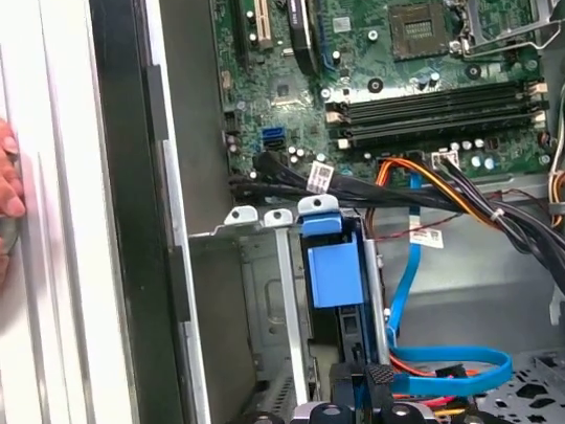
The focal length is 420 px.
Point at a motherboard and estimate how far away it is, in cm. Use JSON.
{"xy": [352, 67], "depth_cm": 32.1}
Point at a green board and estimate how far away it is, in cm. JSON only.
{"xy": [270, 93], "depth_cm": 32.4}
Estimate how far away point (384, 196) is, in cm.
25.9
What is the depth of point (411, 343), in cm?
33.5
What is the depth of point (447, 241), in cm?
33.3
